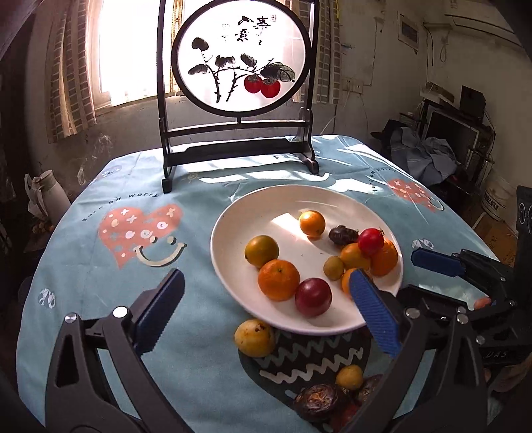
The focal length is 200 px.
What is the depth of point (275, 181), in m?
0.420
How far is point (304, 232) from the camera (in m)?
0.280
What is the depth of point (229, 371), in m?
0.149
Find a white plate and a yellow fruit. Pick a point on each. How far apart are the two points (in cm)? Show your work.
White plate: at (270, 211), depth ≈ 33.1 cm
Yellow fruit: at (261, 250), depth ≈ 23.0 cm
Offset in the image plane ≈ 4.6 cm
Depth offset = 33.1 - 23.0 = 10.1 cm
Total distance = √(offset in the image plane² + depth offset²) = √(4.6² + 10.1²) = 11.1 cm
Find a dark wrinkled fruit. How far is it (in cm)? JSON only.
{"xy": [340, 235], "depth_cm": 27.0}
